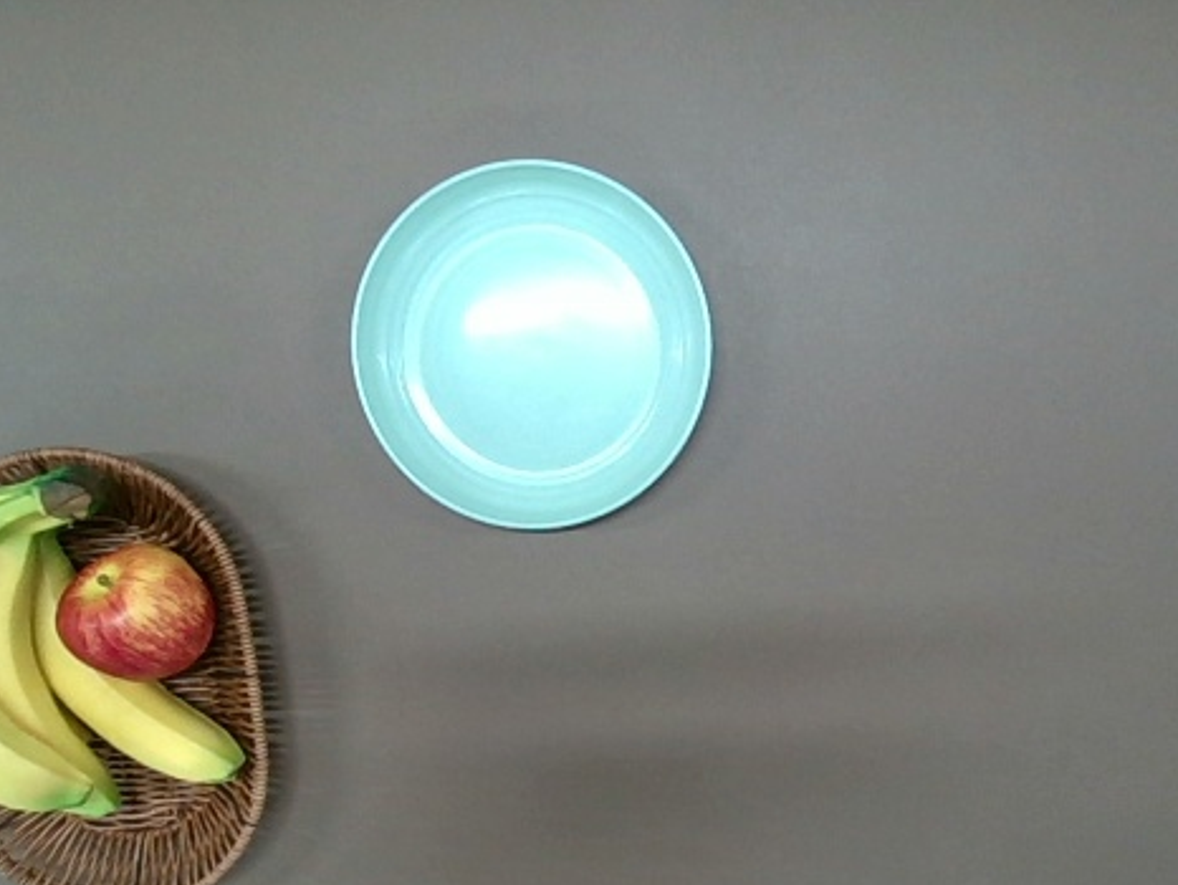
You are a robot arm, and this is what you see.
Would the part of the brown wicker basket at column 175, row 838 be in the half of this photo touching the neighbouring image if the neighbour went on the right?

No

Does the brown wicker basket at column 175, row 838 come before or after the image centre in a right-to-left scan?

After

Is it a mistake to try to cover the pale mint plate at column 529, row 312 with a cloth cut exactly to the outline of the red-yellow apple?

Yes

If someone claimed the red-yellow apple is larger than the pale mint plate at column 529, row 312, would they be in error?

Yes

